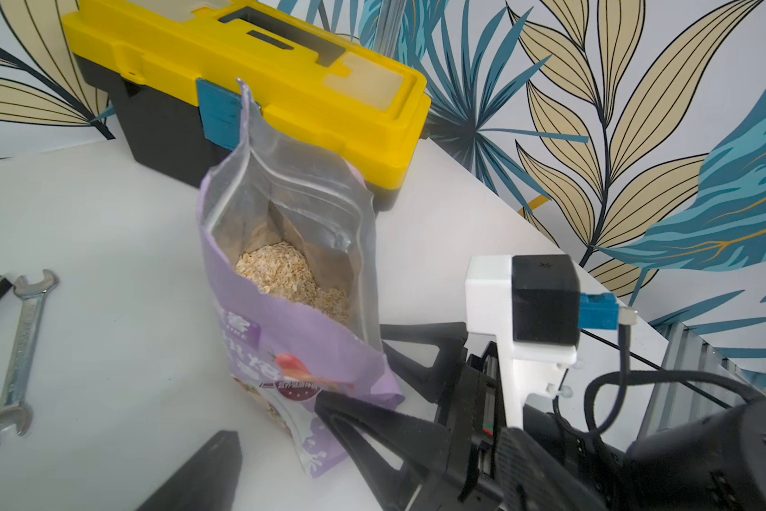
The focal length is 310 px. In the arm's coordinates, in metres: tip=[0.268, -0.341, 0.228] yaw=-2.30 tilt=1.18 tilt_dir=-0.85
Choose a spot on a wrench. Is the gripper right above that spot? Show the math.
Wrench: at (14, 411)
Where the gripper would land: (297, 505)
Gap right in the image ≈ -0.225 m
Gap up in the image ≈ 0.052 m
Image right, in the arm's axes = (cos(yaw), sin(yaw)) = (cos(-2.30), sin(-2.30)) = (-0.666, -0.746)
Image up, in the arm's axes = (-sin(yaw), cos(yaw)) = (0.746, -0.666)
Move = gap right · image right + gap up · image up = -0.225 · (-0.666, -0.746) + 0.052 · (0.746, -0.666) = (0.189, 0.133) m
Target = tip + move = (0.268, -0.341) + (0.189, 0.133) = (0.457, -0.208) m
Distance to move = √(0.189² + 0.133²) = 0.231 m
Lined up (within 0.02 m)? 0.231 ≥ 0.02, so no
